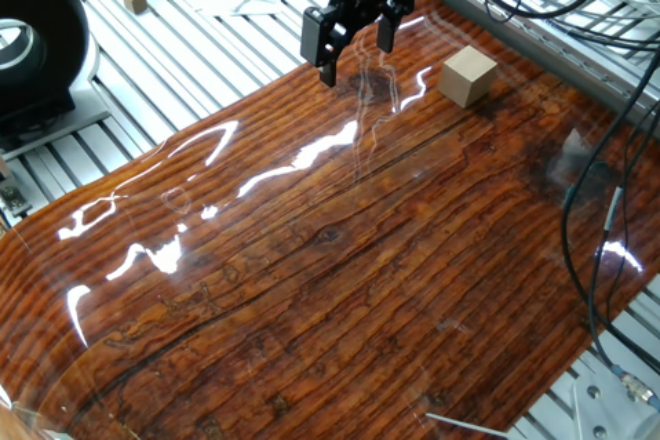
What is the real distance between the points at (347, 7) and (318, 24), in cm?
3.9
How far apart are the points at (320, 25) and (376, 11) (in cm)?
8.4
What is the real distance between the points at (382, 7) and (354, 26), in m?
0.04
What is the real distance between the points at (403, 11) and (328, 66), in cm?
11.4
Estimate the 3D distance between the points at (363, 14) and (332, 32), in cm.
3.8
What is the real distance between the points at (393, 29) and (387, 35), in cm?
1.3
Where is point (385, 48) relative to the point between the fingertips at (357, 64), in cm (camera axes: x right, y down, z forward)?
3.4, -2.1, 1.6
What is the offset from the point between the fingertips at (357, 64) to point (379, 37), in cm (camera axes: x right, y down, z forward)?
2.7, -3.4, 1.3
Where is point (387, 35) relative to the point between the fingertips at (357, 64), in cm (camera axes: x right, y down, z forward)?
3.5, -3.3, -0.2
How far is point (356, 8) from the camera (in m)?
0.66
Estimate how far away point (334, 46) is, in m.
0.68
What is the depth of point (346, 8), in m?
0.65
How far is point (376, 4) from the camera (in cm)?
67.5
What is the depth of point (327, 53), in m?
0.68
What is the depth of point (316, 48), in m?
0.66
